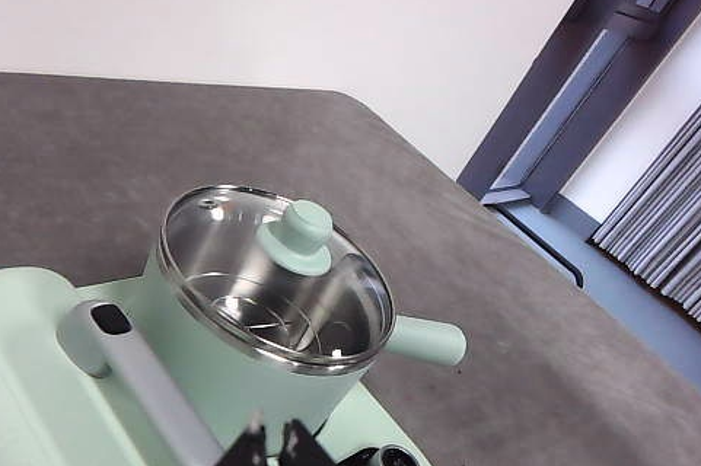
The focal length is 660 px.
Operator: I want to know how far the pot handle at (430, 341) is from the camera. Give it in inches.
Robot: 18.5 in or so.
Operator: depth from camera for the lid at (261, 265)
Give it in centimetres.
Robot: 39.8 cm from the camera.
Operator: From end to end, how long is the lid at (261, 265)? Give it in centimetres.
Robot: It measures roughly 15.1 cm.
